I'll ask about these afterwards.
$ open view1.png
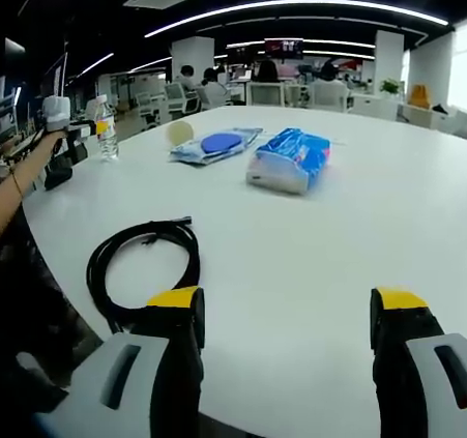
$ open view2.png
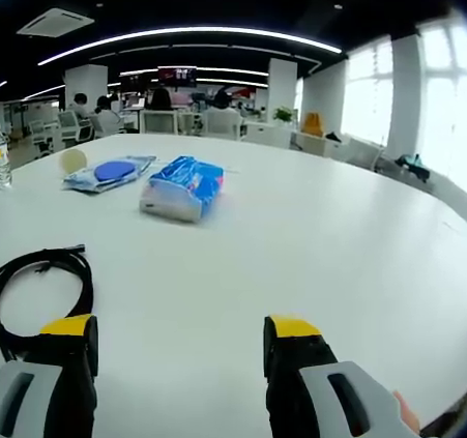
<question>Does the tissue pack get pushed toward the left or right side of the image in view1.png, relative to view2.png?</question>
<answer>right</answer>
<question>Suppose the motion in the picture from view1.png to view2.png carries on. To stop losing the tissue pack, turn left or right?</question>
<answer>left</answer>
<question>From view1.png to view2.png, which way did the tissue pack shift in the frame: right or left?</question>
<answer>left</answer>
